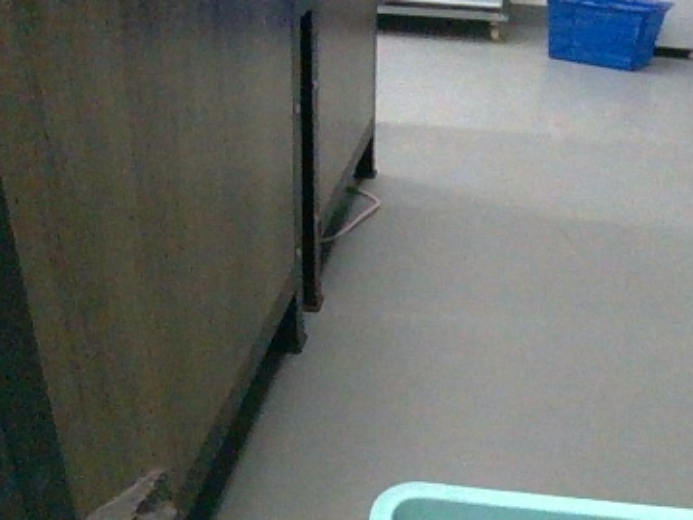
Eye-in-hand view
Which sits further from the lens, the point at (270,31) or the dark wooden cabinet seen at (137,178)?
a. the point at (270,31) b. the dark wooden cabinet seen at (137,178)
a
